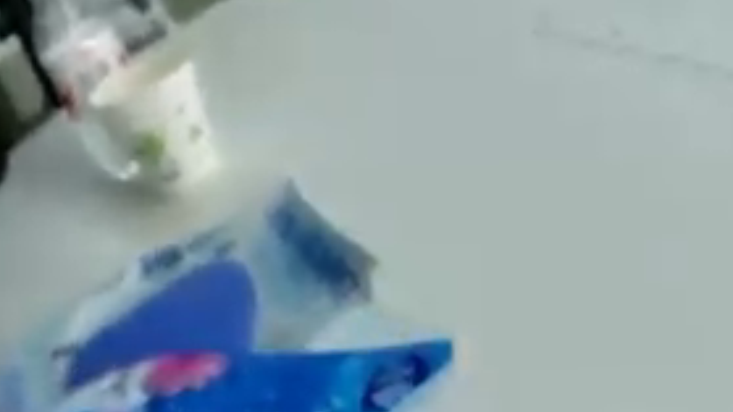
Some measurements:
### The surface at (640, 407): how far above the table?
0.000 meters.

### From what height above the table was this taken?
0.187 meters.

